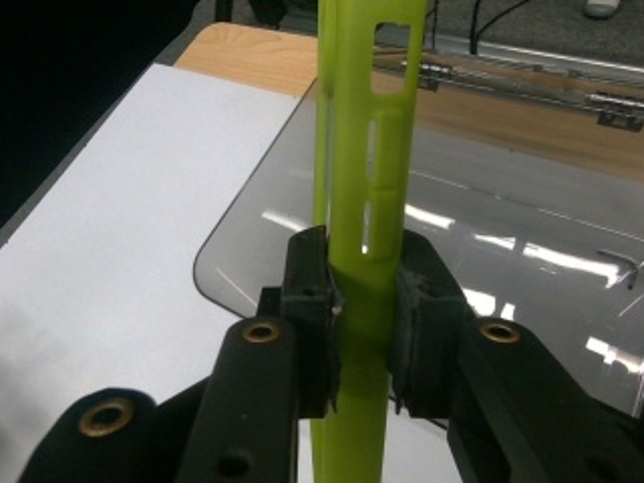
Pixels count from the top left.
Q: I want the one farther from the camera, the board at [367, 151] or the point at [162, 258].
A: the point at [162, 258]
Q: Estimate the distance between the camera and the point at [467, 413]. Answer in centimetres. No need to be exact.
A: around 7 cm
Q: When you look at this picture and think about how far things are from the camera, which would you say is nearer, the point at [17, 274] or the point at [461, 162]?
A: the point at [461, 162]
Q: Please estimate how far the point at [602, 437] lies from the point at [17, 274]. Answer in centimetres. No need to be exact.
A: around 48 cm
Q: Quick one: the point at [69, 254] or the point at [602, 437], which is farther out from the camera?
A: the point at [69, 254]
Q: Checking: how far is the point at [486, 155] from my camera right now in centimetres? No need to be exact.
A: around 33 cm
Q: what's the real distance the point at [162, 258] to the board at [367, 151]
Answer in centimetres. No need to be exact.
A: around 32 cm
